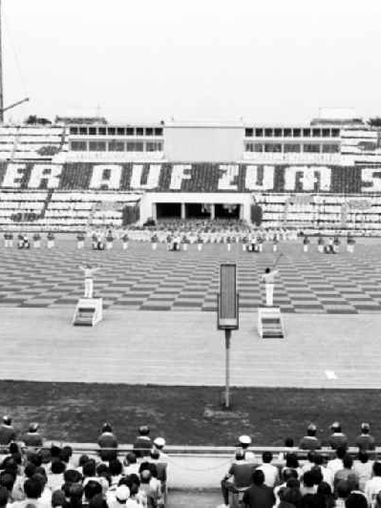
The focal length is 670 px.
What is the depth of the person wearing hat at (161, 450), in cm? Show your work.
Edge pixels: (158, 436), (162, 461)
Physical size ≈ 37.1 cm
Size in pixels = sqrt((162 - 158)^2 + (461 - 436)^2) = 25 px
Distance = focal length * physical size / size in pixels = 670 * 37.1 / 25 = 994.3 cm
